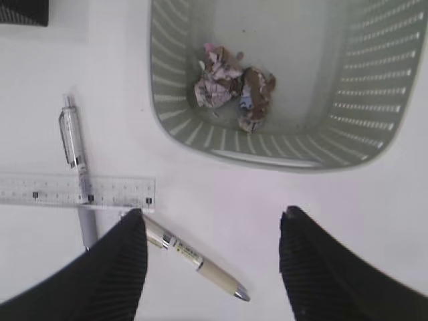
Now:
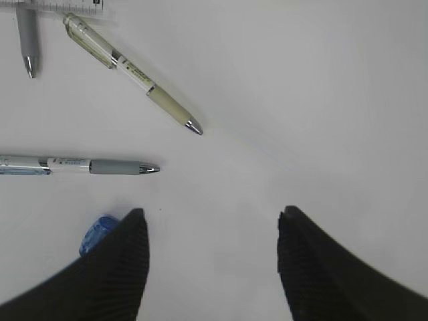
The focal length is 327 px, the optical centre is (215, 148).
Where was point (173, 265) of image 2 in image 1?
out of view
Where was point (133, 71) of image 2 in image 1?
[183, 251]
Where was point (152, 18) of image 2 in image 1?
[195, 200]
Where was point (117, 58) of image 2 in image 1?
[168, 241]
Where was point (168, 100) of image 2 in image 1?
[216, 274]
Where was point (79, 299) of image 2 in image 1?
on the gripper
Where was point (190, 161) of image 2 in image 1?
out of view
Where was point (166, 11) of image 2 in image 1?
[208, 193]
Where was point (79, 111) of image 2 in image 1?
hidden
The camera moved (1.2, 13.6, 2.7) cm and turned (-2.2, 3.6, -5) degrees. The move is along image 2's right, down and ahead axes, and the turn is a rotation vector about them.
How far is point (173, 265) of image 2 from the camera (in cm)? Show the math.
Same point in image 1: out of view, so can't triangulate
Depth ≈ 29.4 cm
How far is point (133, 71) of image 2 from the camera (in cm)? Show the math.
Same point in image 1: (183, 251)
Lens distortion: small
With the camera's turn undone = (183, 251) rotated by (2.2, -3.6, 5) degrees = (154, 234)
Disparity in y = 234 - 71 = 163 px
Pixels from centre = 234 - 148 = 86 px
Depth = (focal length · move down - pixels from centre · move ahead) / disparity = (327 · 13.6 - 86 · 2.7) / 163 = (4447.2 - 232.2) / 163 = 4215 / 163 = 25.9 cm
